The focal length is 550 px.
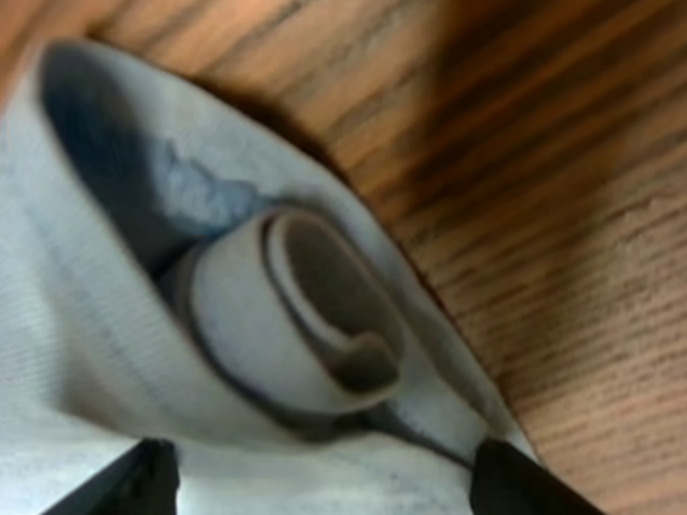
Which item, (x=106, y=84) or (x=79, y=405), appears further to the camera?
(x=79, y=405)

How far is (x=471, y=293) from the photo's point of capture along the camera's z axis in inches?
3.15

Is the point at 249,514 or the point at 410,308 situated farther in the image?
the point at 249,514

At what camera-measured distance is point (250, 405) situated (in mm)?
81

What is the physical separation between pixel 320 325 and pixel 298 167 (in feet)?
0.069

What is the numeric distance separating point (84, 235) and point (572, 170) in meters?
0.064

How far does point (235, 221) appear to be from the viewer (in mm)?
75

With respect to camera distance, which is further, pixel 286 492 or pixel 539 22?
pixel 286 492

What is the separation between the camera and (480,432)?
0.089 m

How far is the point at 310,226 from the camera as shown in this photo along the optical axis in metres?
0.072

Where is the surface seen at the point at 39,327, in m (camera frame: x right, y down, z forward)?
(-0.046, 0.011, 0.082)

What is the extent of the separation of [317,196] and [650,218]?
0.042 metres

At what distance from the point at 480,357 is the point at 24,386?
7.4 centimetres

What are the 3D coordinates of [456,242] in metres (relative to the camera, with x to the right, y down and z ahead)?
(0.015, -0.002, 0.076)

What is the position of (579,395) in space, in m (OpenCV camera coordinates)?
(0.037, 0.022, 0.088)

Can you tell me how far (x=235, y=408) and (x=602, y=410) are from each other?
0.190ft

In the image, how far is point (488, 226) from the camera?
74 mm

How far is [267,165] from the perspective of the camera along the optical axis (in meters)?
0.070

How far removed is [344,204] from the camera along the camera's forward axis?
0.238 feet

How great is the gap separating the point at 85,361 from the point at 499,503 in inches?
2.62

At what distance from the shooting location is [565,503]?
69mm
